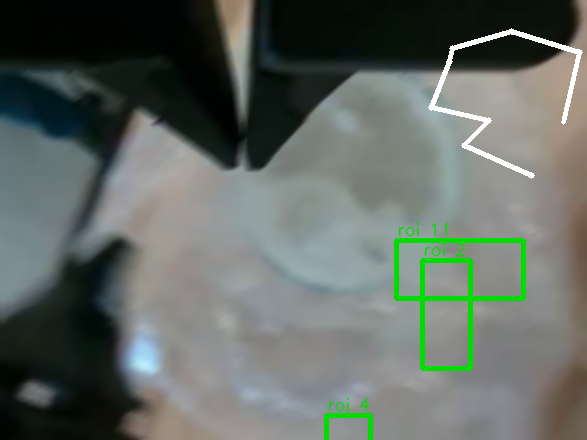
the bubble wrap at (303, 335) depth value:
253 millimetres
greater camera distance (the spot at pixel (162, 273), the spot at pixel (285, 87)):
the spot at pixel (162, 273)
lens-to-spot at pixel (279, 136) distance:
81 millimetres
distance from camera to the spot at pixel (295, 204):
260 millimetres
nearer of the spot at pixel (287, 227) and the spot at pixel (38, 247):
the spot at pixel (287, 227)
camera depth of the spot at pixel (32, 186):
1396 millimetres
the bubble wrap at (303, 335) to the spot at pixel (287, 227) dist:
69 millimetres
